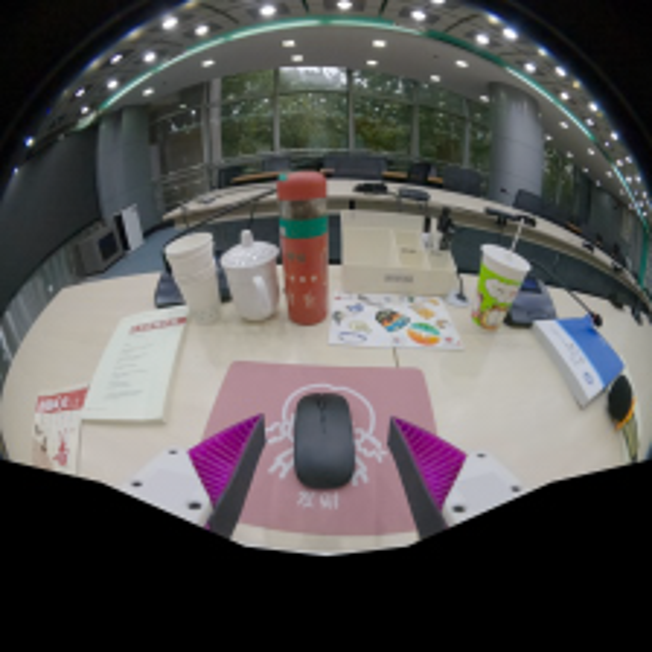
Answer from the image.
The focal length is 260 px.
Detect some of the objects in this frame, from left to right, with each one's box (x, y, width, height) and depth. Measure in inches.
white paper booklet: [82, 306, 107, 116], 11.4 in
white paper cup stack: [166, 233, 55, 93], 12.8 in
pink mouse pad: [204, 361, 230, 175], 7.6 in
white lidded mug: [221, 230, 58, 90], 13.1 in
red thermos bottle: [277, 172, 52, 154], 11.1 in
black computer mouse: [294, 393, 61, 96], 8.3 in
sticker sheet: [329, 294, 134, 55], 16.3 in
beige storage box: [341, 210, 119, 87], 18.4 in
green paper cup: [472, 244, 58, 88], 11.9 in

